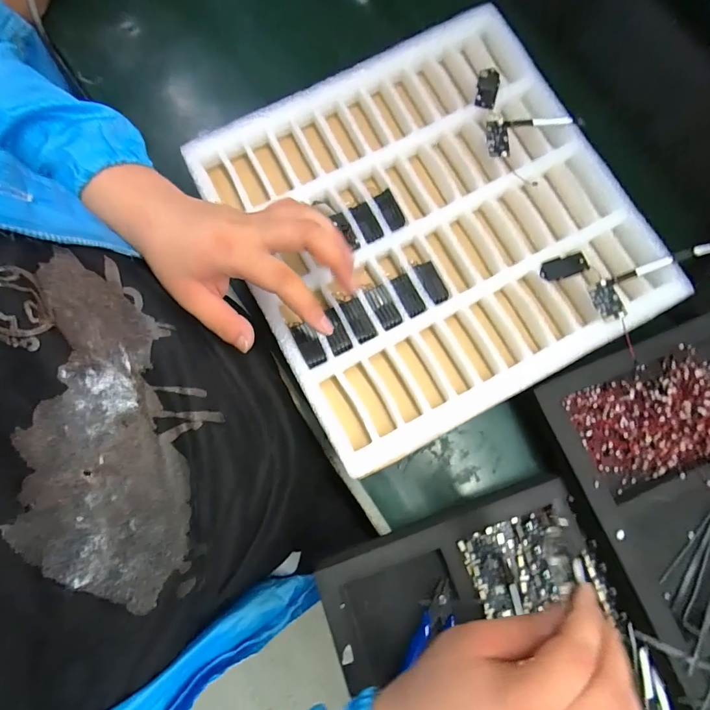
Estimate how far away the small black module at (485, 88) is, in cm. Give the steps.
Edge pixels: (491, 67), (484, 109)
Actual size ≈ 4.1 cm
Size in the image = √((491 − 484)² + (109 − 67)²) = 43 px
Focal length ≈ 390 px
Depth = focal length × actual size / size in the image = 390 × 4.1 / 43 = 37.2 cm
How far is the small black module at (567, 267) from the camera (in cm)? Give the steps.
Edge pixels: (539, 275), (586, 260)
Actual size ≈ 4.3 cm
Size in the image = √((586 − 539)² + (275 − 260)²) = 49 px
Depth = focal length × actual size / size in the image = 390 × 4.3 / 49 = 34.2 cm
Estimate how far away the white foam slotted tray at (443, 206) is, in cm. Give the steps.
Edge pixels: (265, 319), (589, 141)
Actual size ≈ 35.0 cm
Size in the image = √((589 − 265)² + (319 − 141)²) = 370 px
Depth = focal length × actual size / size in the image = 390 × 35.0 / 370 = 36.9 cm
